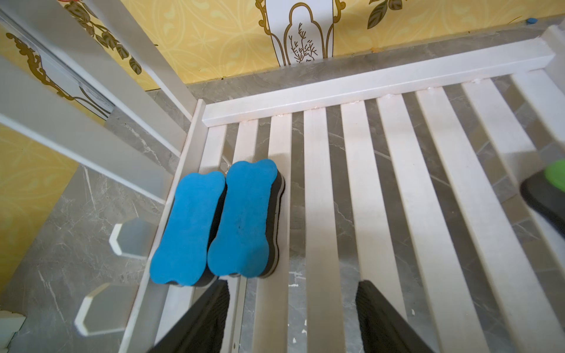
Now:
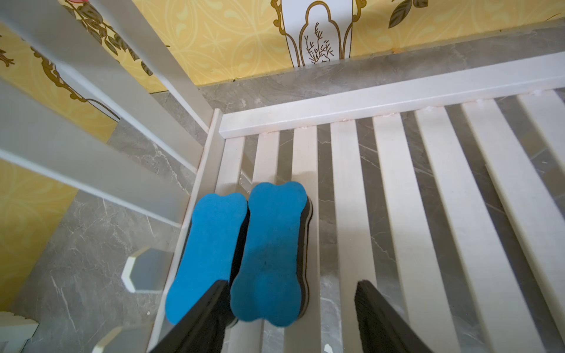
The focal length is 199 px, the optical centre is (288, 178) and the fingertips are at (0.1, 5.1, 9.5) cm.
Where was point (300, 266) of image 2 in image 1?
[270, 229]
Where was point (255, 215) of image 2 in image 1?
[231, 188]
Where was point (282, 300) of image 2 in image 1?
[252, 256]
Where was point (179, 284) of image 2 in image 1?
[162, 249]
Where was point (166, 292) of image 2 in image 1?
[151, 258]
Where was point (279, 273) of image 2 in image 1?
[250, 234]
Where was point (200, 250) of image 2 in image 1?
[182, 221]
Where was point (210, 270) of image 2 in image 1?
[191, 236]
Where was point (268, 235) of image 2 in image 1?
[242, 204]
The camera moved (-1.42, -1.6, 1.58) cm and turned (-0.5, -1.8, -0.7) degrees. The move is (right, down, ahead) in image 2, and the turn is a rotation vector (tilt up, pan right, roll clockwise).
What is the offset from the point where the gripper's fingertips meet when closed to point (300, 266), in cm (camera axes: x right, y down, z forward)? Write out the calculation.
Match in image 1: (270, 229)
Lens distortion: small
Without the rotation = (270, 229) rotated by (0.5, 1.8, 0.7) degrees = (276, 227)
Shift in y = 227 - 266 = -39 px
Pixels from centre = 227 - 178 = 49 px
Depth = (focal length * move down - pixels from centre * move ahead) / shift = (199 * (-1.6) - 49 * 1.58) / (-39) = (-318.4 - 77.42) / (-39) = -395.82 / (-39) = 10.1 cm
Right of the camera: about 0.6 cm
Down from the camera: about 4.2 cm
From the fingertips = (right, down, depth) - fingertips = (0.6, 4.2, 10.1) - (0.1, 5.1, 9.5) = (0.5, -0.9, 0.6) cm
Would the fingertips close on that exact spot? maybe
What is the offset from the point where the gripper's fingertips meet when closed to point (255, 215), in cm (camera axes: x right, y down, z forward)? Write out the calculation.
Match in image 1: (231, 188)
Lens distortion: small
Without the rotation = (231, 188) rotated by (0.5, 1.8, 0.7) degrees = (238, 186)
Shift in y = 186 - 215 = -29 px
Pixels from centre = 186 - 178 = 8 px
Depth = (focal length * move down - pixels from centre * move ahead) / shift = (199 * (-1.6) - 8 * 1.58) / (-29) = (-318.4 - 12.64) / (-29) = -331.04 / (-29) = 11.4 cm
Right of the camera = (x - centre x) * depth / focal length = (255 - 288) * 11.4 / 199 = -1.9 cm
Down from the camera = (y - centre y) * depth / focal length = (215 - 178) * 11.4 / 199 = 2.1 cm
From the fingertips = (right, down, depth) - fingertips = (-1.9, 2.1, 11.4) - (0.1, 5.1, 9.5) = (-2.0, -3.0, 1.9) cm
Would the fingertips close on that exact spot? no
